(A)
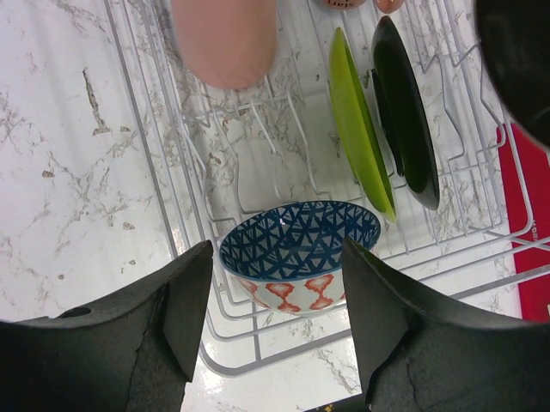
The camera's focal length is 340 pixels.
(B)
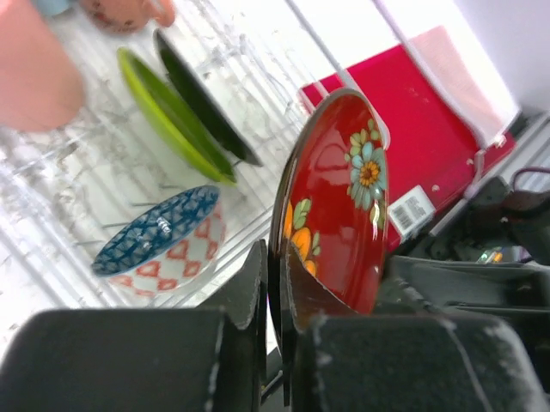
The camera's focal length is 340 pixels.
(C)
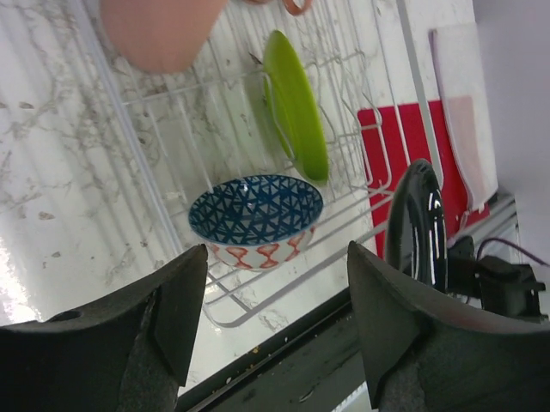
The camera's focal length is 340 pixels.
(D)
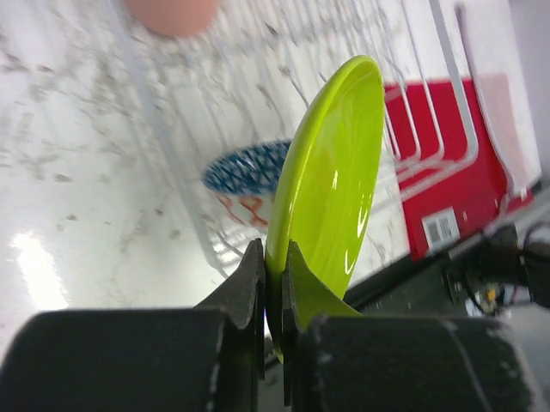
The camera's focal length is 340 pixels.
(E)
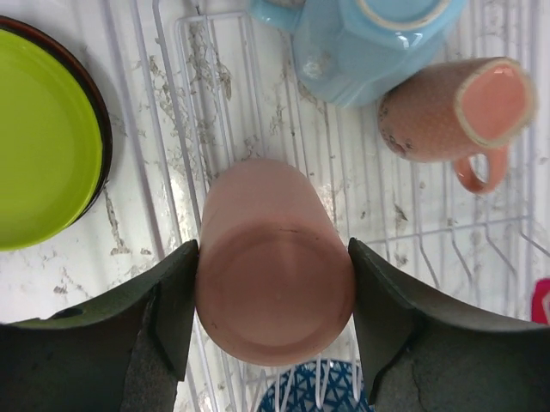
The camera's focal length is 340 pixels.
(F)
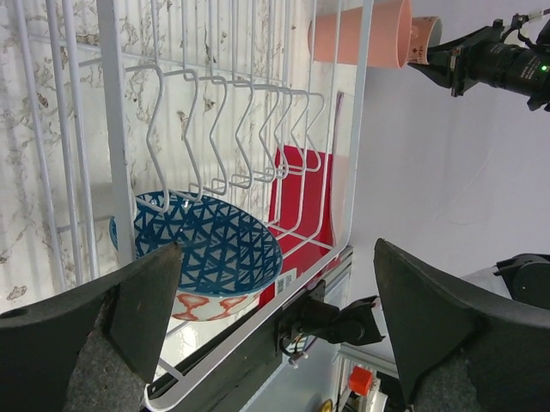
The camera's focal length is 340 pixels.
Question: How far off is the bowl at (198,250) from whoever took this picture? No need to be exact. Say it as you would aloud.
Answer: twenty-eight centimetres

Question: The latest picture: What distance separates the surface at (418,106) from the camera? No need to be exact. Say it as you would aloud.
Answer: seventy-five centimetres

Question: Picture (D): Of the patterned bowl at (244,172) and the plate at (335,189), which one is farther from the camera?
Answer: the patterned bowl

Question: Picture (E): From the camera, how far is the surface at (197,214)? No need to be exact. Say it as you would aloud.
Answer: twenty-eight centimetres

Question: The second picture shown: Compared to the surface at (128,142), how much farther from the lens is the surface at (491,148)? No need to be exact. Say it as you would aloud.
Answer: eighteen centimetres

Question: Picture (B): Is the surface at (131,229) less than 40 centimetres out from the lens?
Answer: yes

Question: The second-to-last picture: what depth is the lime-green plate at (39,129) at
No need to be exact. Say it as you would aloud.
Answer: twenty-four centimetres

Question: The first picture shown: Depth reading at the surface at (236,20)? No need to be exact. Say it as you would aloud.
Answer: twenty-one centimetres

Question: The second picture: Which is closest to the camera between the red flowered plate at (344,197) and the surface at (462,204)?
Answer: the red flowered plate at (344,197)

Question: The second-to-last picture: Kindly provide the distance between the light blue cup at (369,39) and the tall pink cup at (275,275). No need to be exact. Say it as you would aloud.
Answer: eleven centimetres

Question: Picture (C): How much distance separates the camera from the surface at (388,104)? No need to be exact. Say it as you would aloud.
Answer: fifty centimetres

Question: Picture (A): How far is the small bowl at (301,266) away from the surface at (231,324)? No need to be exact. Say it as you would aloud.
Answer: ten centimetres

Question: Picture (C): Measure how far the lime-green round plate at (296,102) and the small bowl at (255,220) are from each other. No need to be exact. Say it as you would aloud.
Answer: thirteen centimetres

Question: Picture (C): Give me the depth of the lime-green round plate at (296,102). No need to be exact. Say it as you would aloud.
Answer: twenty-six centimetres

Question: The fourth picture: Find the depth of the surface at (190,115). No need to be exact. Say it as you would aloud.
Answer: thirty-three centimetres

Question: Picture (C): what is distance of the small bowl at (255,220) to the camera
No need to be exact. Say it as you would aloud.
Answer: thirty-five centimetres

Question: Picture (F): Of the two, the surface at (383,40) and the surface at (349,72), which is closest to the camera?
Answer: the surface at (383,40)

